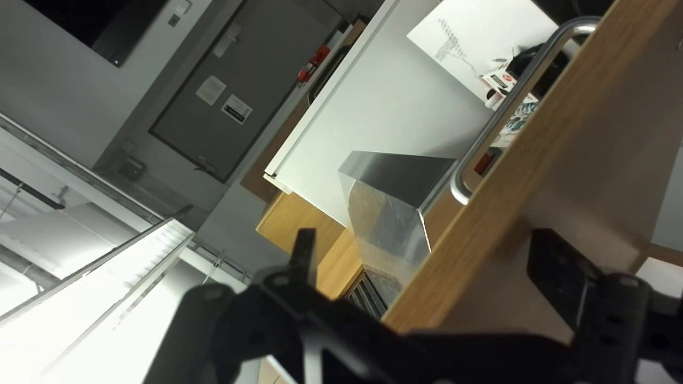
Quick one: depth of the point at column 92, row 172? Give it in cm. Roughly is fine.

around 278 cm

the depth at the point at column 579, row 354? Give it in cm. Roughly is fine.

around 8 cm

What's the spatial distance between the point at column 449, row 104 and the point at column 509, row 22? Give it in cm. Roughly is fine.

around 59 cm

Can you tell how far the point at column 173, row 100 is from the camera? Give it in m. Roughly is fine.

around 3.86 m

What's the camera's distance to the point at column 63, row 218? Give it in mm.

around 2408 mm

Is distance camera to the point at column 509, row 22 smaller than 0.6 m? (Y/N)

N

